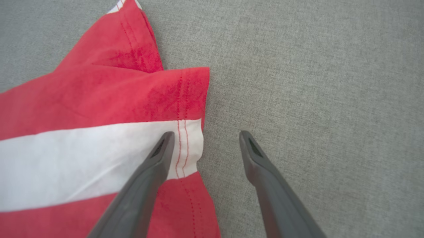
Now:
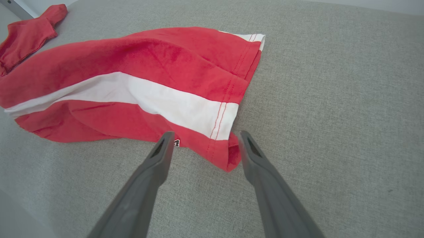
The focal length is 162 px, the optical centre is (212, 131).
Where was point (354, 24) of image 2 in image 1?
out of view
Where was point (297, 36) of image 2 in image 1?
[333, 62]
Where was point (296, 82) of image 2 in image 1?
[318, 165]
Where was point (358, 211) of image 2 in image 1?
out of view
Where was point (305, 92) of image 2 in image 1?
[331, 187]
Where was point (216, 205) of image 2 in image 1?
out of view
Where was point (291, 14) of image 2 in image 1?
[327, 8]
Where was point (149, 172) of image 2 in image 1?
on the gripper
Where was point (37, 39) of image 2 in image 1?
out of view
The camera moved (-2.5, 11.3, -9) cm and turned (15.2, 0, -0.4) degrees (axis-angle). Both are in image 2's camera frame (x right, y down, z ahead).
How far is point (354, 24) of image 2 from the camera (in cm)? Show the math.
In image 1: out of view, so can't triangulate
Depth by eye ≈ 21.0 cm
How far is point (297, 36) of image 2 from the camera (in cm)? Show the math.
In image 1: (333, 62)
Lens distortion: small
Without the rotation = (333, 62) rotated by (-15.2, 0, 0.4) degrees = (325, 109)
Parallax in y = 109 − 36 = 73 px
Pixels from centre = 109 − 131 = -22 px
Depth = (focal length × move down − pixels from centre × move ahead) ÷ parallax = (162 × 11.3 − (-22) × (-9)) ÷ 73 = (1830.6 − 198) ÷ 73 = 1632.6 ÷ 73 = 22.4 cm
